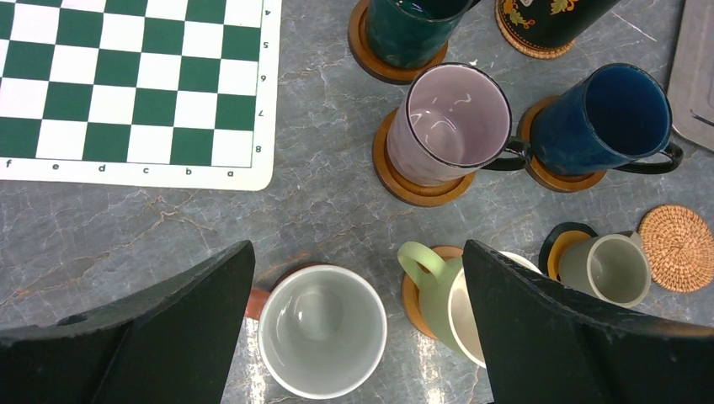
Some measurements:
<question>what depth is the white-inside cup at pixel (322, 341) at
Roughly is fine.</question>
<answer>31 centimetres, roughly.</answer>
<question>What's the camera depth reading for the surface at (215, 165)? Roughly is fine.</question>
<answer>34 centimetres.</answer>
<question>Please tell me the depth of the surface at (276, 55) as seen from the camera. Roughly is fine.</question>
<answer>I'd estimate 37 centimetres.</answer>
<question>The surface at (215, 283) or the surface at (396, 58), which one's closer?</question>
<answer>The surface at (215, 283) is nearer.</answer>
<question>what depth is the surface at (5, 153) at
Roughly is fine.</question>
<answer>32 centimetres.</answer>
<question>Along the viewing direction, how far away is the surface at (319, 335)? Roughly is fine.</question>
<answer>The depth is 32 centimetres.</answer>
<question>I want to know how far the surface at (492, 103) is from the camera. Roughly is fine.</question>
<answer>It's 31 centimetres away.</answer>
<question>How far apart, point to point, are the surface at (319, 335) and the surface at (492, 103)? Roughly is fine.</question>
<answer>Looks like 25 centimetres.</answer>
